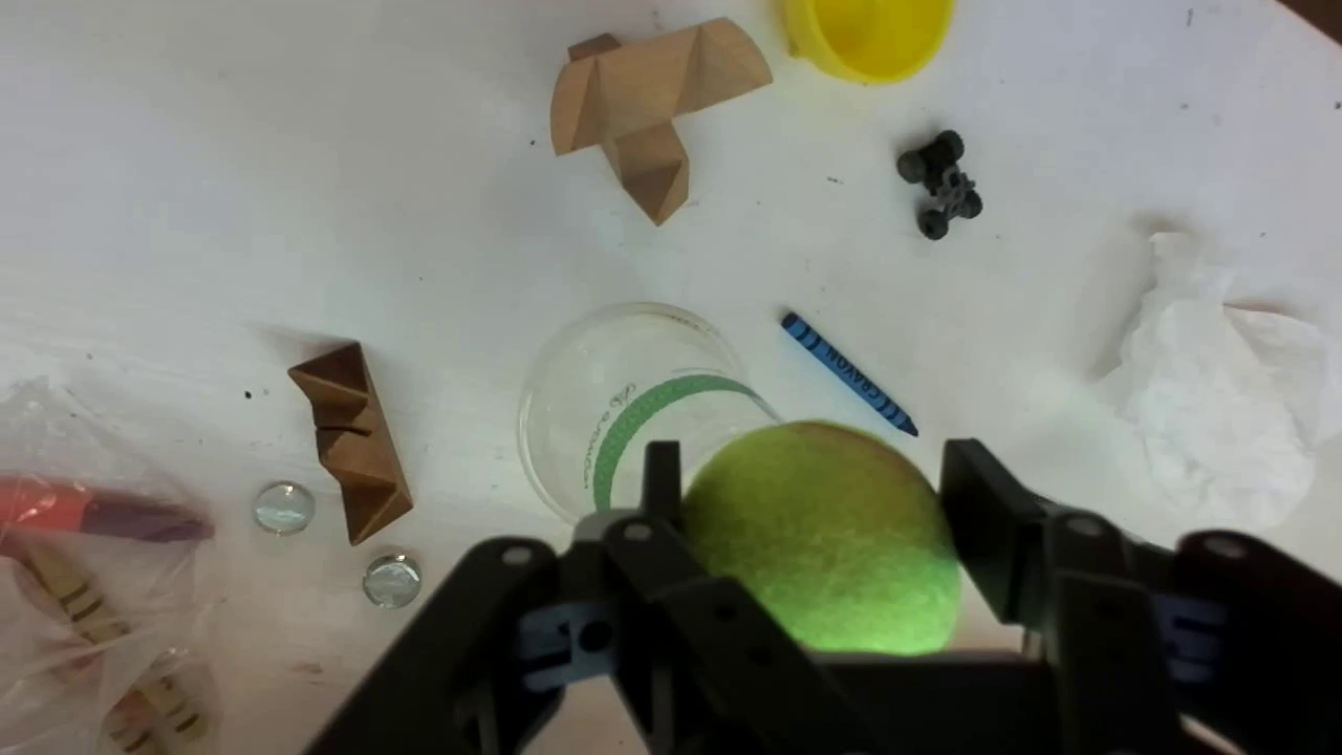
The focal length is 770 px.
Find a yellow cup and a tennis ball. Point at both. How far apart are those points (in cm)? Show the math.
Yellow cup: pixel (868, 40), depth ≈ 28.7 cm
Tennis ball: pixel (813, 510), depth ≈ 14.3 cm
Difference across the image ≈ 15.8 cm
Depth difference = 28.7 − 14.3 = 14.4 cm
Distance = √(difference across the image² + depth difference²) = √(15.8² + 14.4²) = 21.4 cm
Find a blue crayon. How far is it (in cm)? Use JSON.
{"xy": [794, 323], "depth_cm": 30.8}
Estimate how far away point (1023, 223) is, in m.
0.339
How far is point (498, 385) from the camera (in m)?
0.281
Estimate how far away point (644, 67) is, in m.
0.230
